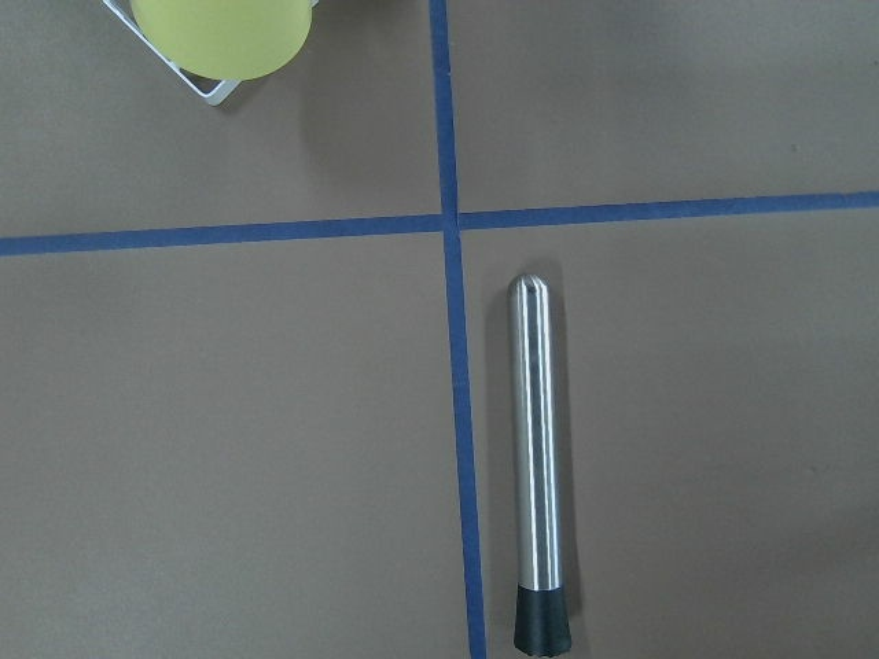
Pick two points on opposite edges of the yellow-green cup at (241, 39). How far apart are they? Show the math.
Physical size ≈ 6.5 cm
Edge pixels: (149, 39), (304, 39)
Size in pixels = 304 - 149 = 155 px
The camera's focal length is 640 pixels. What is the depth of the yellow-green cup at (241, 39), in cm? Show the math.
Distance = focal length · physical size / size in pixels = 640 · 6.5 / 155 = 26.8 cm
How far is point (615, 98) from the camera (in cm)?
37.0
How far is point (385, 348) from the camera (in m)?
0.367
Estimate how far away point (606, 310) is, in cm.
37.3
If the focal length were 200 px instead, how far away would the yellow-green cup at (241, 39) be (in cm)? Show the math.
Distance = focal length · physical size / size in pixels = 200 · 6.5 / 155 = 8.4 cm
